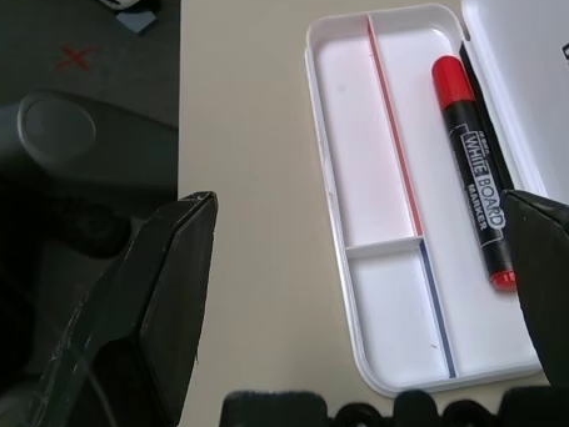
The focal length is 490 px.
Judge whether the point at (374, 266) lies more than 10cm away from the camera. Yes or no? Yes.
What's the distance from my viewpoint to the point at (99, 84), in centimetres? 118.7cm.
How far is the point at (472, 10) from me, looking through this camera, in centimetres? 25.2cm.
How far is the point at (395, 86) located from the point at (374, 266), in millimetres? 99mm.
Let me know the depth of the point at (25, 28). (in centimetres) 128.1cm.
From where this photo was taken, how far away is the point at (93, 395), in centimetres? 7.0cm.
